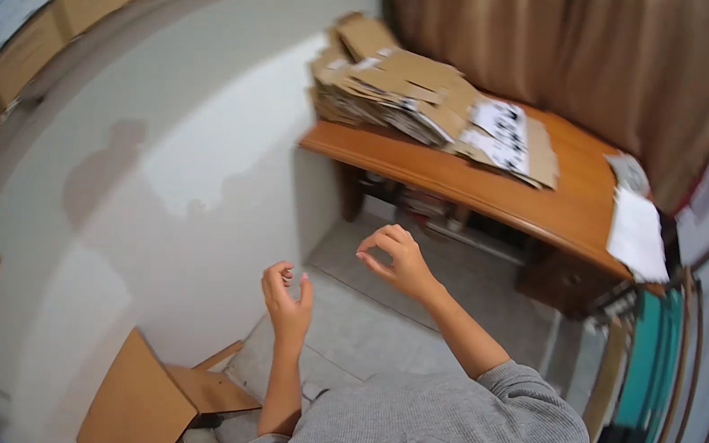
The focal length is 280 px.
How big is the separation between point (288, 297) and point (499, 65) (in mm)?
1263

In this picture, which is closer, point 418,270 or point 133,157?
point 418,270

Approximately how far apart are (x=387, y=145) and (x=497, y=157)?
0.407 meters

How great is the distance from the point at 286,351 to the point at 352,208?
1.292m

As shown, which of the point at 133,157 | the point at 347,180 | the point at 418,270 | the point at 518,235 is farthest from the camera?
the point at 347,180

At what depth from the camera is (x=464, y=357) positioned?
375mm

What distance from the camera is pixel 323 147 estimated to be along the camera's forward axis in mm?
1041

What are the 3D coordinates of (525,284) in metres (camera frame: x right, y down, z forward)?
(0.914, 0.344, 1.244)

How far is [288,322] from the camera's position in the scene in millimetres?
359

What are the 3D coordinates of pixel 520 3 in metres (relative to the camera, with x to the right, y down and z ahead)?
(0.655, -0.859, 0.674)

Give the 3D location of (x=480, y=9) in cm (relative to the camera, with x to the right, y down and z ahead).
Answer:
(53.3, -89.9, 81.4)

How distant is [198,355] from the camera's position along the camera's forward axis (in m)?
0.992

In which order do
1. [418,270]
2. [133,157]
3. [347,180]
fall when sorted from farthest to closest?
[347,180], [133,157], [418,270]

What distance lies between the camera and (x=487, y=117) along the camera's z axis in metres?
0.963

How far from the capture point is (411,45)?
45.72 inches

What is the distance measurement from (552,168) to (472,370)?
2.612 feet

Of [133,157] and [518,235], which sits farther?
[518,235]

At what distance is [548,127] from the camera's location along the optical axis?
0.929 meters

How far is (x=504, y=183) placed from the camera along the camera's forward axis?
2.665 ft

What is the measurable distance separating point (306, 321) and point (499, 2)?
1270mm

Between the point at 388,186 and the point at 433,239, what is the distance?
414 millimetres

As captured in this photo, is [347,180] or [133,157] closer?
[133,157]

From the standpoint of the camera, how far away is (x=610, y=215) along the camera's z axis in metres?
0.662
